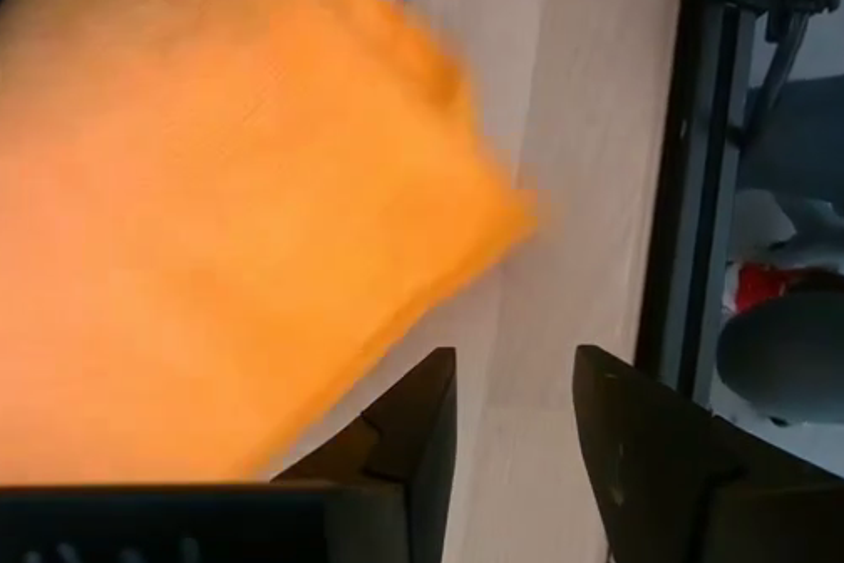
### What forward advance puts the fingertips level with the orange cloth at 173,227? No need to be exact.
5 centimeters

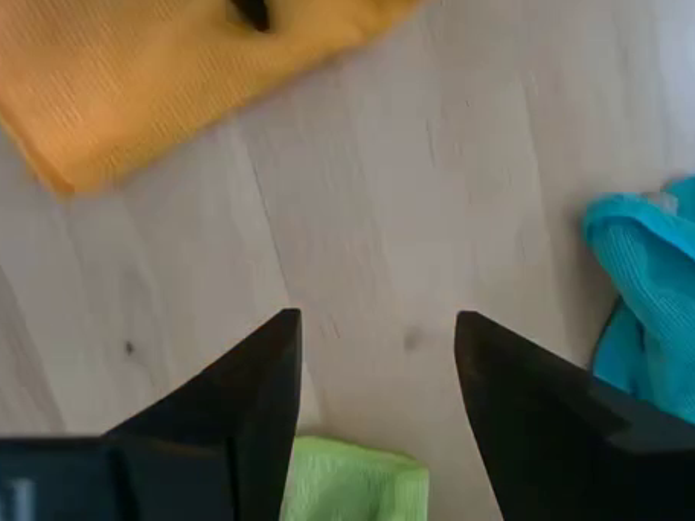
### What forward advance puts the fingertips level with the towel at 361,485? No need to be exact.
6 centimeters

